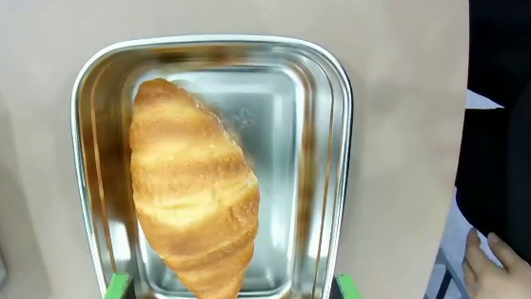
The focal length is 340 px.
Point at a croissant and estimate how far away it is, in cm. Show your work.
Pixel: (195, 203)
Edges: (137, 219), (247, 162)
Apparent size = √((247 − 137)² + (219 − 162)²) = 124 px
Actual size ≈ 6.6 cm
Distance from the camera = focal length × actual size / apparent size = 340 × 6.6 / 124 = 18.1 cm
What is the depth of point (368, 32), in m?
0.183
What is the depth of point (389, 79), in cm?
19.3
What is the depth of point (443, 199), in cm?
22.0
